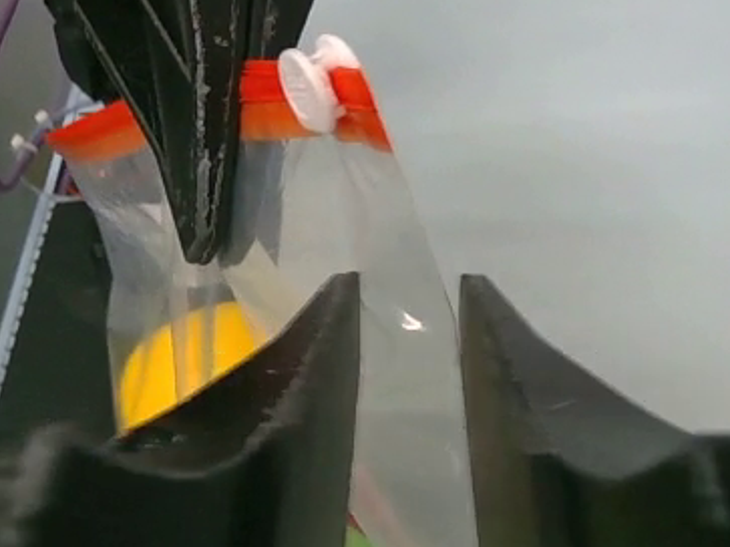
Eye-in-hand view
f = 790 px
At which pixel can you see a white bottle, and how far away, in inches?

I can't spot any white bottle.

Compared with the spot at pixel (666, 21), is the spot at pixel (668, 238) farther from the camera? Yes or no?

no

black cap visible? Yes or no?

no

Point to the slider, then give the depth in inches.

(312, 89), 5.7 inches

Looking at this photo, is the spot at pixel (157, 107) farther from the camera than the spot at pixel (620, 69)? Yes or no?

no

